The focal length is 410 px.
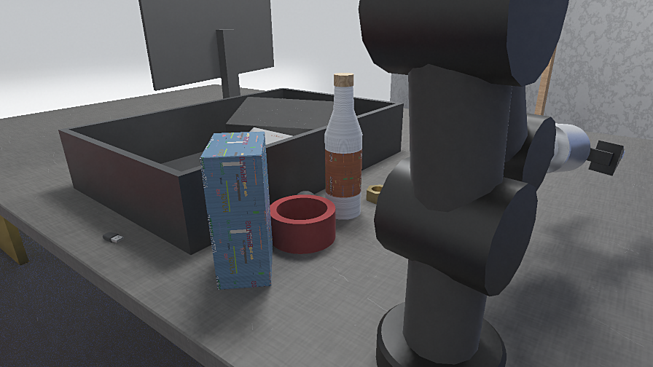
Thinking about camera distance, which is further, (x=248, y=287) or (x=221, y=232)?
(x=248, y=287)

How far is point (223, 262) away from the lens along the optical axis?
0.49 metres

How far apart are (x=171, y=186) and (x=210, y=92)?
138.0 cm

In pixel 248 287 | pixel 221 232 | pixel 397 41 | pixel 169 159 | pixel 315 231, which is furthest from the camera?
pixel 169 159

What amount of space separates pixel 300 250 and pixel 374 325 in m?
0.17

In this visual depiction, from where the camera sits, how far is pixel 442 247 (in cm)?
29.3

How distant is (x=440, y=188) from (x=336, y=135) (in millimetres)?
350

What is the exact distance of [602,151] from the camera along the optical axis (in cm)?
53.4

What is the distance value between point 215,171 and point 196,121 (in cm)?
58.5

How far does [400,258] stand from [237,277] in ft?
0.73

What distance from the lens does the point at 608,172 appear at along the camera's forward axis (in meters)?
0.54

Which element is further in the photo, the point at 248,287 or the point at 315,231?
the point at 315,231

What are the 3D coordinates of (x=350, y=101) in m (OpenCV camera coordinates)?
(0.037, -0.124, 0.616)

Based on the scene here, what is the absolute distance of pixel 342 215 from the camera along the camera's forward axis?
2.193 ft

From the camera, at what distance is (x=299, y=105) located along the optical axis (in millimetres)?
953

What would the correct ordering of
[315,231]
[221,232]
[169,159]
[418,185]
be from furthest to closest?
[169,159], [315,231], [221,232], [418,185]

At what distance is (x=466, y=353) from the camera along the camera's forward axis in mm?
347

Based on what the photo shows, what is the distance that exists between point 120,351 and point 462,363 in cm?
168.4

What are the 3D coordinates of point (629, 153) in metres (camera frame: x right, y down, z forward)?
(0.727, -0.073, 0.975)

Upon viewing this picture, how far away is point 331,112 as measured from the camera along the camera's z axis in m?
0.92

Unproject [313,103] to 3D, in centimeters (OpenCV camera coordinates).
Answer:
(-3.2, -19.0, 96.8)

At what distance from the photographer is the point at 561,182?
0.81 metres

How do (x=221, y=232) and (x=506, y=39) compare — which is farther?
(x=221, y=232)
